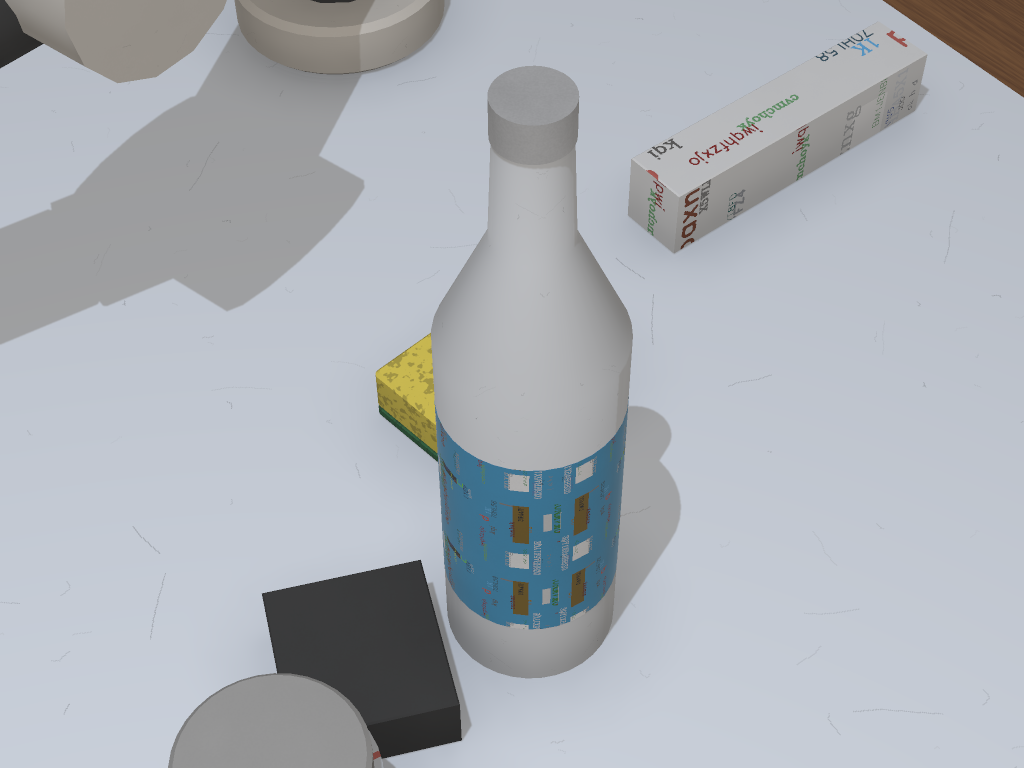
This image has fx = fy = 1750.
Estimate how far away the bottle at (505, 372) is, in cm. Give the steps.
Physical span: about 7.3 cm
Edge pixels: (433, 372), (629, 372)
Span in the image = 629 - 433 = 196 px
Depth = focal length * physical span / span in the image = 1750 * 7.3 / 196 = 65.2 cm
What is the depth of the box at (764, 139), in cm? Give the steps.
Physical span: about 19.5 cm
Edge pixels: (632, 218), (918, 48)
Span in the image = sqrt((918 - 632)^2 + (218 - 48)^2) = 333 px
Depth = focal length * physical span / span in the image = 1750 * 19.5 / 333 = 102.5 cm
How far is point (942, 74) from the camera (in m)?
1.042
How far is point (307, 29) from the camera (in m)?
1.019
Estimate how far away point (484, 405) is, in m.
0.637
